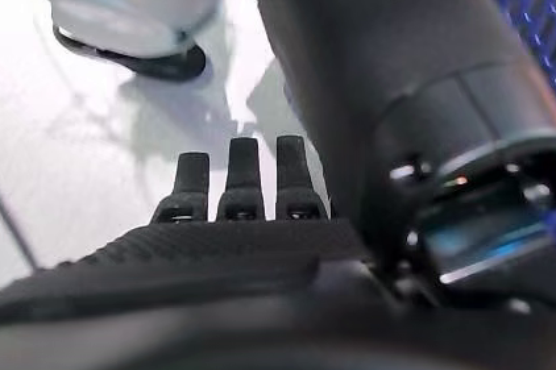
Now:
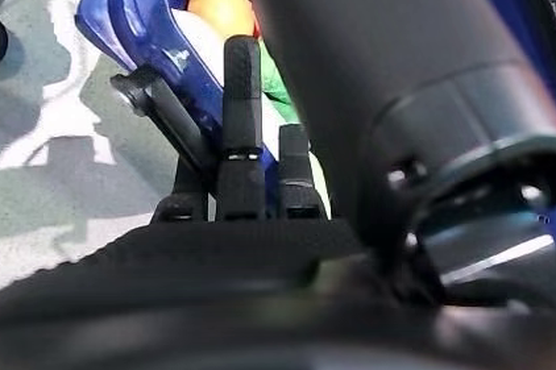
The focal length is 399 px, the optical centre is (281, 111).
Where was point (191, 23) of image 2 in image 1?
hidden
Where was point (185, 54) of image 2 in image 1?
hidden
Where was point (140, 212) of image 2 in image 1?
hidden
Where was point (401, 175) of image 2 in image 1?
on the gripper
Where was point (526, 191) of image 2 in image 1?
on the gripper
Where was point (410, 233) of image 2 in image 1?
on the gripper
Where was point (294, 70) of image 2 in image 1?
on the gripper
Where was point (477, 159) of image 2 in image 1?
on the gripper
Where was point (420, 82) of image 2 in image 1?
on the gripper
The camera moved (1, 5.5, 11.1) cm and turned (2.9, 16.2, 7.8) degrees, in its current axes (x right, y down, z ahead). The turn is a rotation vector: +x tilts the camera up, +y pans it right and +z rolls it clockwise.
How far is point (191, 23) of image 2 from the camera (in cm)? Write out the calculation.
Match in image 1: hidden, so can't triangulate
Depth ≈ 34.4 cm
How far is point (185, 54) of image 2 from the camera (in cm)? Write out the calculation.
Match in image 1: hidden, so can't triangulate
Depth ≈ 15.8 cm
